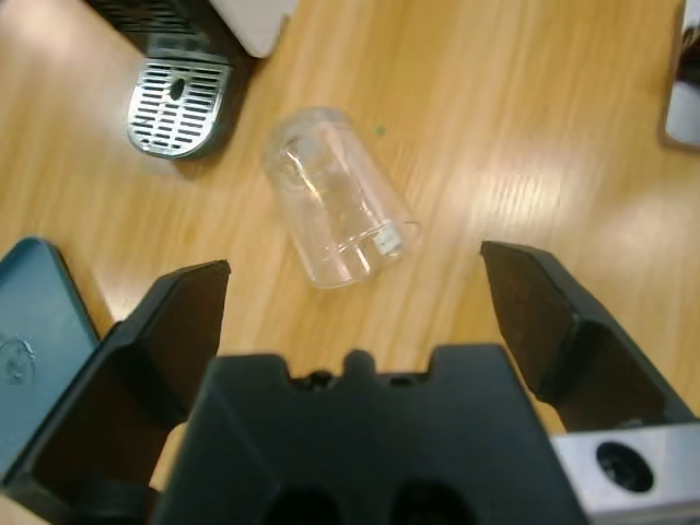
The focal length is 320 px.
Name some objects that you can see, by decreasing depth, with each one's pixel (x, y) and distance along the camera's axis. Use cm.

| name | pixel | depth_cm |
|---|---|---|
| blue plastic tray | [47, 333] | 28.6 |
| black coffee machine | [201, 56] | 23.5 |

